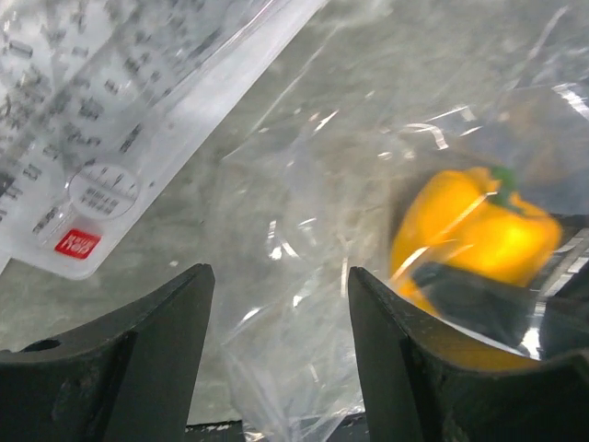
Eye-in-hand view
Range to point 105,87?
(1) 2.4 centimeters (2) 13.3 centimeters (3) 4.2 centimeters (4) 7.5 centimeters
2

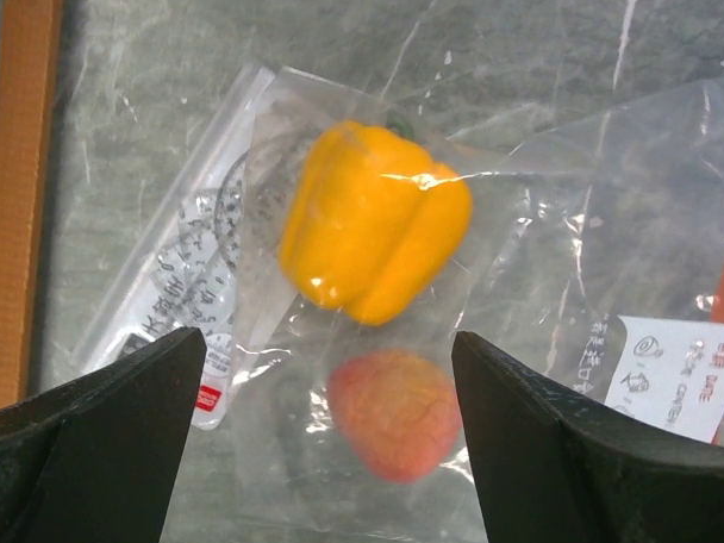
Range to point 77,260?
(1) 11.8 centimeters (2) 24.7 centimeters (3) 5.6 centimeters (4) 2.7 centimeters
2

